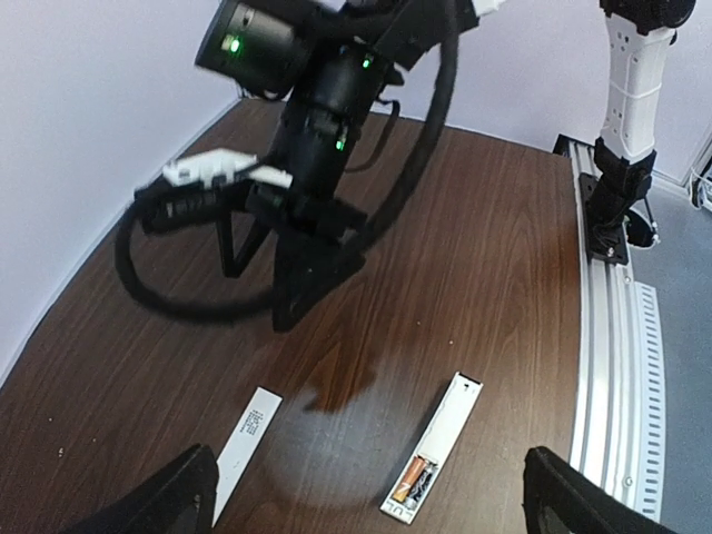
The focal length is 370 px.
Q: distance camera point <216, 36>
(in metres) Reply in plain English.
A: 0.163 metres or so.
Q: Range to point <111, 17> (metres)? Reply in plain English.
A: 0.399 metres.
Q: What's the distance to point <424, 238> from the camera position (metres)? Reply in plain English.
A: Close to 0.487 metres.
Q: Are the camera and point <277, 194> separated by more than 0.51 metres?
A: No
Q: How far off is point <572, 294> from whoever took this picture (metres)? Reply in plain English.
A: 0.431 metres from the camera.
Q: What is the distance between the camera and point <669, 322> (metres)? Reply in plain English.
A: Depth: 0.396 metres.
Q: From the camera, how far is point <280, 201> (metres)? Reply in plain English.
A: About 0.218 metres.
